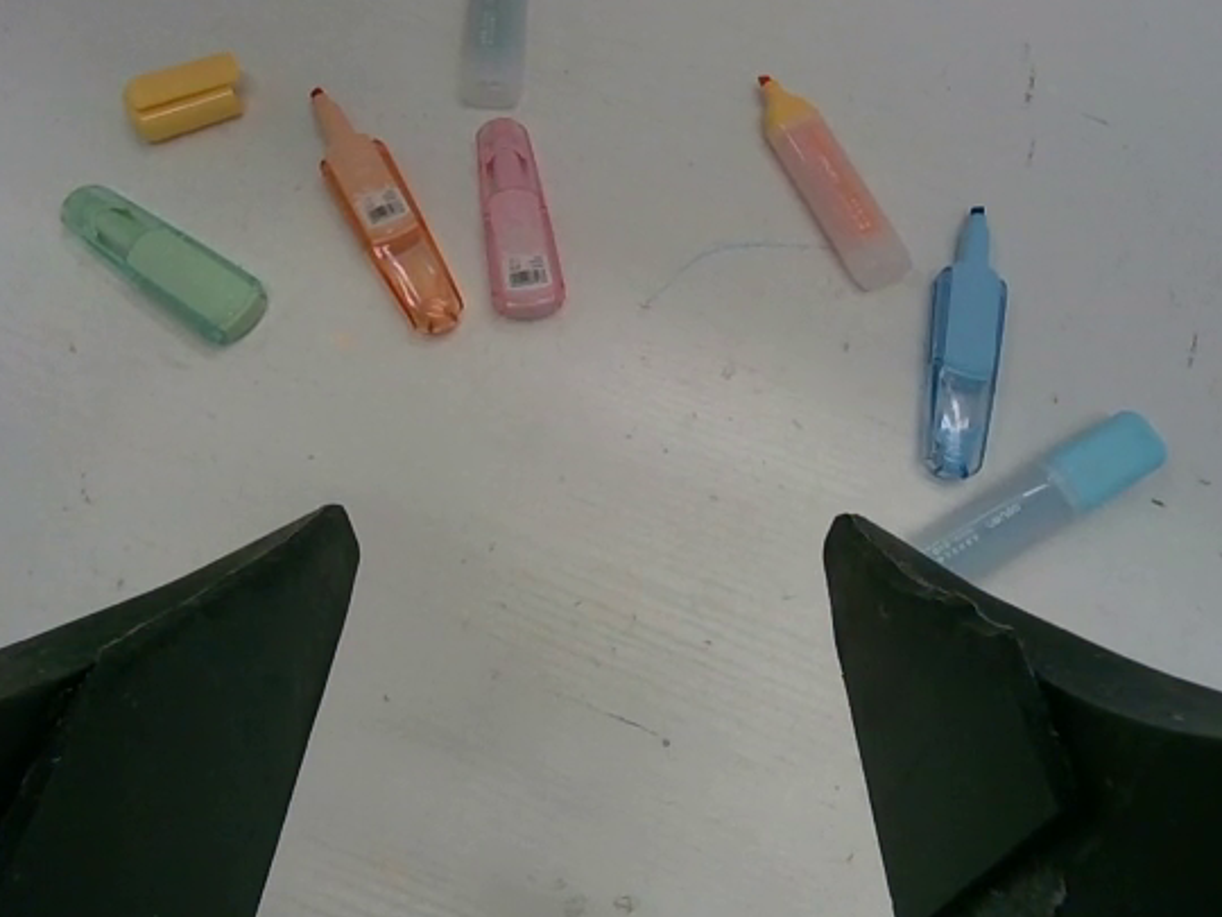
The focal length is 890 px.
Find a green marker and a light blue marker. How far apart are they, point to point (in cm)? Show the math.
Green marker: pixel (161, 266), depth ≈ 31.1 cm
Light blue marker: pixel (1044, 499), depth ≈ 30.4 cm
Gap in the image plane ≈ 31.9 cm
Depth gap = 31.1 - 30.4 = 0.7 cm
Distance = √(gap in the image plane² + depth gap²) = √(31.9² + 0.7²) = 31.9 cm
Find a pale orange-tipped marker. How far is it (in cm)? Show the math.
Pixel: (833, 182)
Edge pixels: (800, 196), (852, 163)
Size in pixels = √((852 - 800)² + (196 - 163)²) = 62 px
Actual size ≈ 2.4 cm
Distance = focal length × actual size / size in pixels = 890 × 2.4 / 62 = 34.5 cm
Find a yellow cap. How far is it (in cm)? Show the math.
Pixel: (184, 96)
Edge pixels: (130, 114), (241, 83)
Size in pixels = √((241 - 130)² + (114 - 83)²) = 115 px
Actual size ≈ 4.2 cm
Distance = focal length × actual size / size in pixels = 890 × 4.2 / 115 = 32.5 cm
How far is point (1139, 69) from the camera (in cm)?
39.4
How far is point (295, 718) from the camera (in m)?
0.126
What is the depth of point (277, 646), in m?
0.119
